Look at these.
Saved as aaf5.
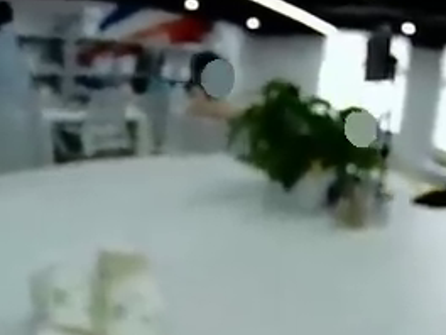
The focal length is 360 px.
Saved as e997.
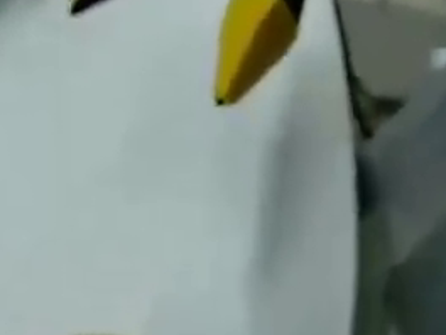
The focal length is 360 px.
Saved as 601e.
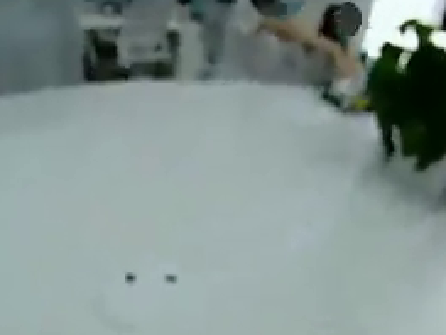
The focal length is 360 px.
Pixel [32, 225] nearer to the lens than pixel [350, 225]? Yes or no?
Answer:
yes
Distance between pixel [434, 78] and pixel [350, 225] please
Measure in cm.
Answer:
about 29.0 cm
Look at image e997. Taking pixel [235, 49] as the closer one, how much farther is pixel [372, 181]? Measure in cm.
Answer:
about 13.6 cm
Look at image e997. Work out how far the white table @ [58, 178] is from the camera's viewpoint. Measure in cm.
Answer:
about 28.9 cm
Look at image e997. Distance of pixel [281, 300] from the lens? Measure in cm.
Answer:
about 22.0 cm
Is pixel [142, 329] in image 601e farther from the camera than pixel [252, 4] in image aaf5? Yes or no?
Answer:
no
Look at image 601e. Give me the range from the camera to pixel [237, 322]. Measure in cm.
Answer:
about 26.9 cm
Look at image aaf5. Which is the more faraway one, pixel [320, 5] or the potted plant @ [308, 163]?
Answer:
pixel [320, 5]
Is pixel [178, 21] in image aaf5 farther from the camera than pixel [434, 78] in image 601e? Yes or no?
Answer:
yes
